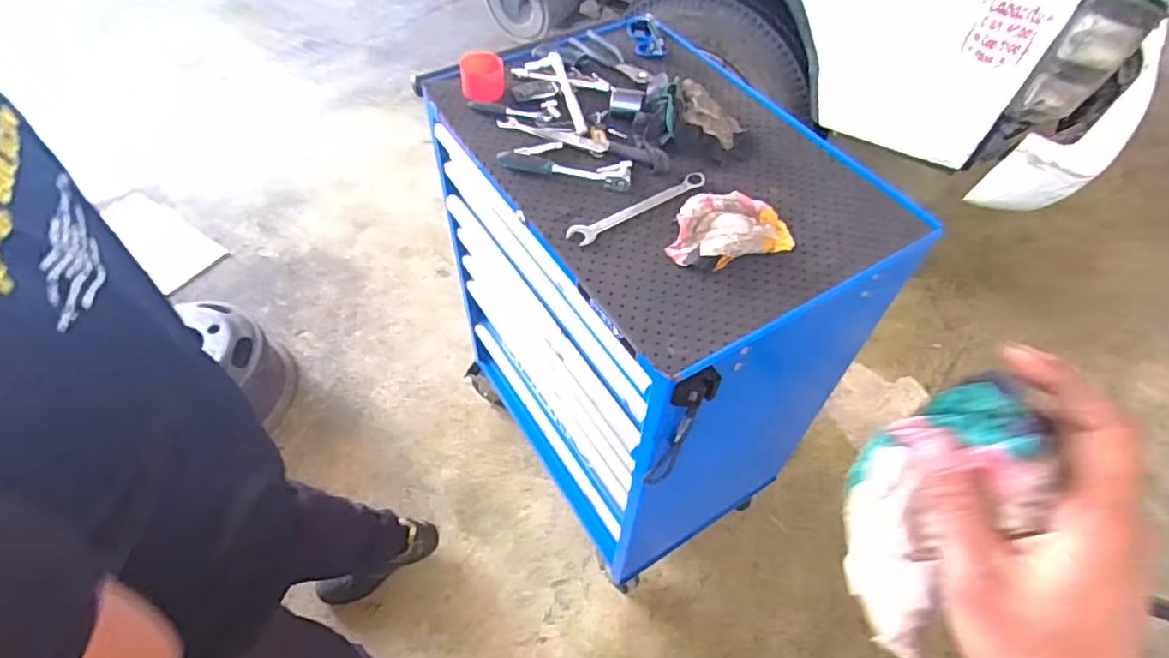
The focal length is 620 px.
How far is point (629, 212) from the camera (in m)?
0.84
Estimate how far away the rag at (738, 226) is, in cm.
81.6
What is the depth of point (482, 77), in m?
0.97
